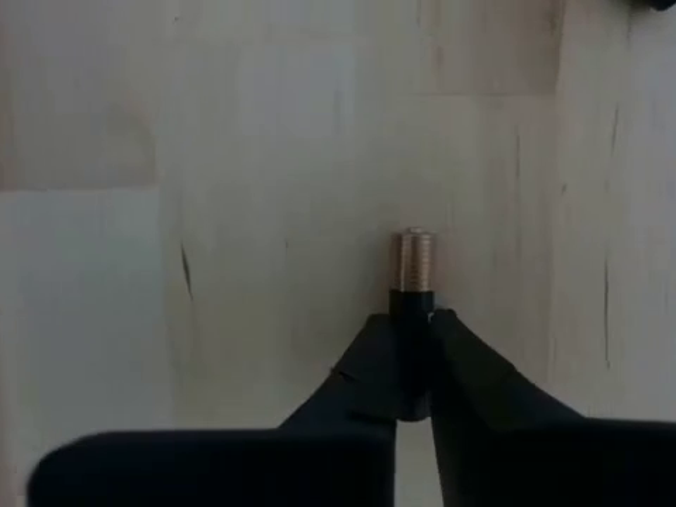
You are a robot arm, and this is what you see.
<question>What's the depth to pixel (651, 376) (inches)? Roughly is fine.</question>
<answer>about 4 inches</answer>
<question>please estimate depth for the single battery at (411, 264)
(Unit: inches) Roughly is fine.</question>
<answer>about 4 inches</answer>
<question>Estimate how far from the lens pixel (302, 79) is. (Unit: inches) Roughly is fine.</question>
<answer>about 4 inches</answer>
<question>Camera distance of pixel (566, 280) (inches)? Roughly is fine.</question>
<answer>about 4 inches</answer>
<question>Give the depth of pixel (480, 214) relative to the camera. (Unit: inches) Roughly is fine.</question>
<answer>about 4 inches</answer>
